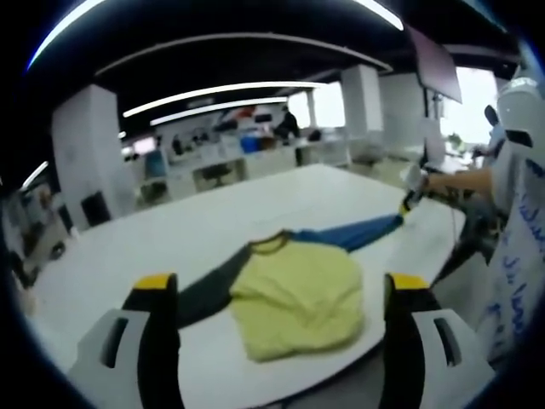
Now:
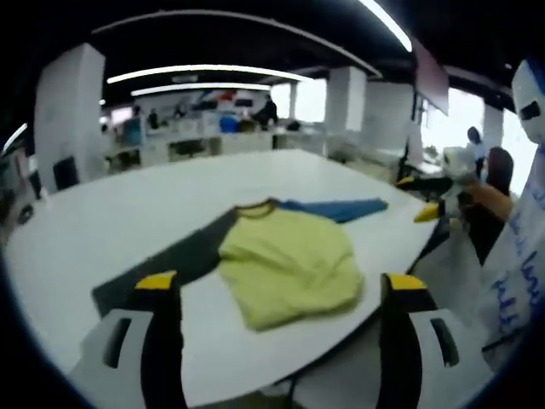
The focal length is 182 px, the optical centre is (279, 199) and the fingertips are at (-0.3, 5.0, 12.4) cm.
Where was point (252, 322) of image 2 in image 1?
[253, 355]
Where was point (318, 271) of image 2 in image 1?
[319, 309]
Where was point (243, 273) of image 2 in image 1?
[250, 310]
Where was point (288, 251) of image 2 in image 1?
[293, 290]
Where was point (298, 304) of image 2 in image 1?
[294, 342]
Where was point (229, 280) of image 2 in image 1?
[237, 317]
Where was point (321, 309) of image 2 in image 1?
[315, 347]
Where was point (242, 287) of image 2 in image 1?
[247, 324]
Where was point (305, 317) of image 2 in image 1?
[300, 354]
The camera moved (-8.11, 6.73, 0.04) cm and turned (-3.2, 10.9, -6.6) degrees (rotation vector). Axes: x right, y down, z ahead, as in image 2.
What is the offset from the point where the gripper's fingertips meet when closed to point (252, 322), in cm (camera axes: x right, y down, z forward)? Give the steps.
Match in image 1: (253, 355)
Lens distortion: too large to triangulate
Depth ≈ 23.2 cm
Right of the camera ≈ -4.2 cm
Down from the camera ≈ 19.1 cm
Offset = (right, down, depth) - fingertips = (-4.2, 19.1, 23.2) - (-0.3, 5.0, 12.4) = (-3.9, 14.1, 10.8) cm
Between the fingers? no
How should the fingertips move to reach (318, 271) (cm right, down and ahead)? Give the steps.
Match in image 1: (319, 309)
Lens distortion: large, but it mostly cancels out here
Corrected for the turn = (319, 309) rotated by (3.2, -10.9, 6.6) degrees = (272, 296)
Parallax in x = 272 - 318 = -46 px
Pixels from centre = 272 - 279 = -7 px
Depth = (focal length · move right - pixels from centre · move ahead) / parallax = (182 · (-8.11) - (-7) · 0.04) / (-46) = (-1476.02 - (-0.28)) / (-46) = -1475.74 / (-46) = 32.1 cm
Right of the camera ≈ 7.6 cm
Down from the camera ≈ 13.7 cm
Offset = (right, down, depth) - fingertips = (7.6, 13.7, 32.1) - (-0.3, 5.0, 12.4) = (7.9, 8.7, 19.7) cm
Between the fingers? no
